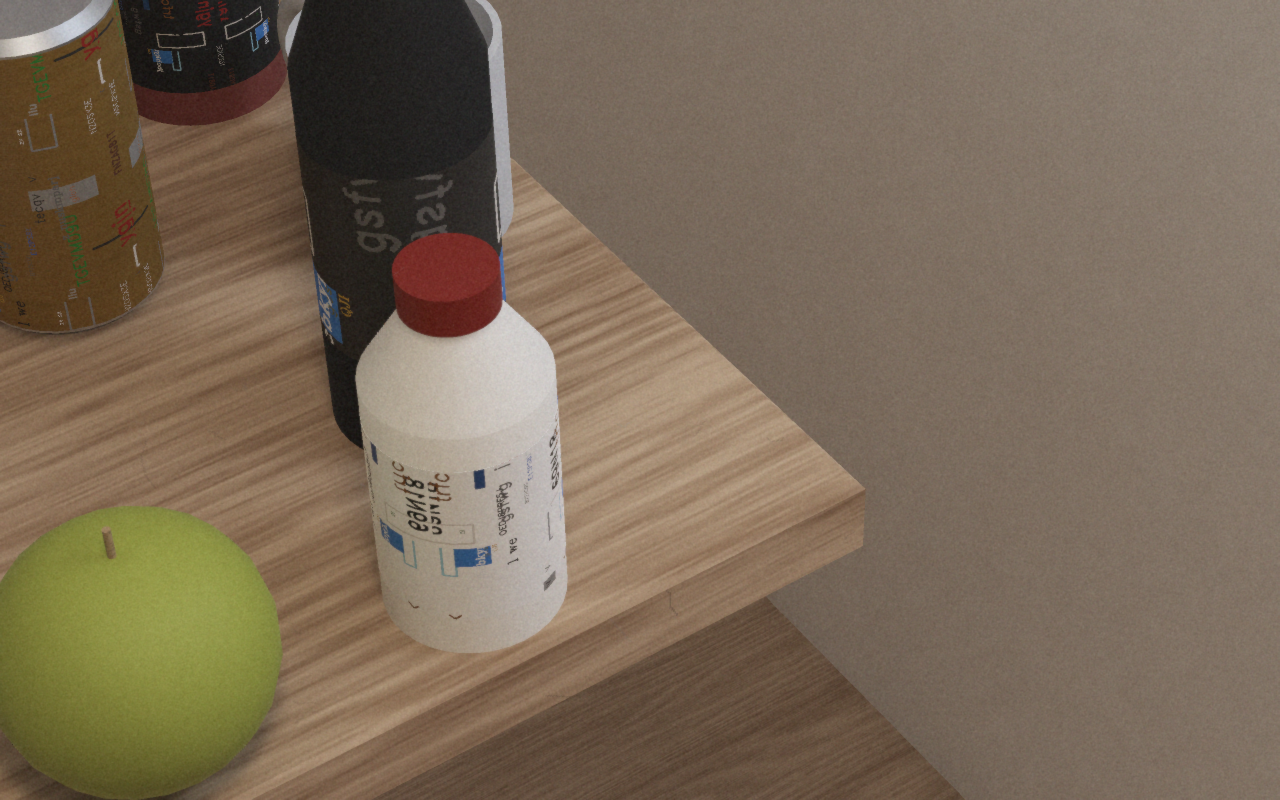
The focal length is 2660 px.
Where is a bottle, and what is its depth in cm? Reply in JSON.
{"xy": [462, 454], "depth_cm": 74.5}
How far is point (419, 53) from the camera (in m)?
0.765
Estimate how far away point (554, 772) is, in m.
1.588
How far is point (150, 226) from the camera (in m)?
0.911
